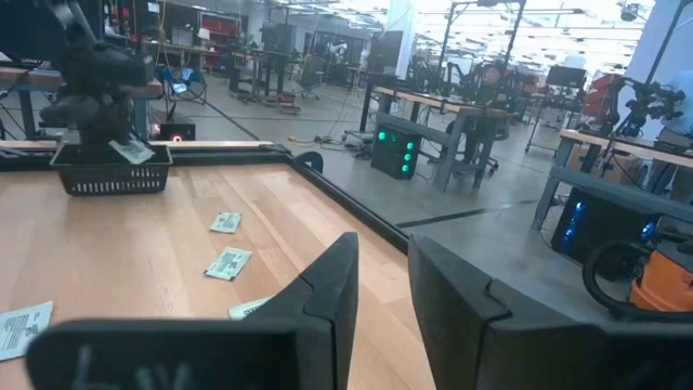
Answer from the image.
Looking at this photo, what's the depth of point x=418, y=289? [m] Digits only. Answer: 0.09
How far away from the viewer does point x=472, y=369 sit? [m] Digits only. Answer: 0.06
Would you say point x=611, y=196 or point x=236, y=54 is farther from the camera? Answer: point x=236, y=54
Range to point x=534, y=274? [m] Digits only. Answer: 2.23
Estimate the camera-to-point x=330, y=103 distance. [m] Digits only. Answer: 5.06
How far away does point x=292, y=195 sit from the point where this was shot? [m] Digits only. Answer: 0.65
